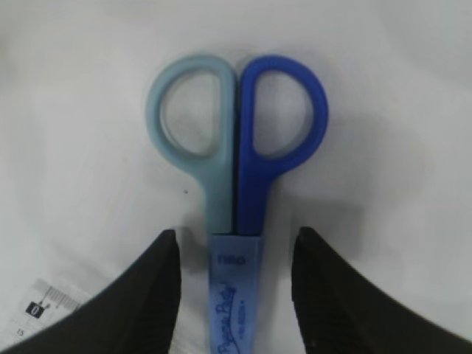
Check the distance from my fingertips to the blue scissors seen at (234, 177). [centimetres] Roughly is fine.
Something like 2 cm.
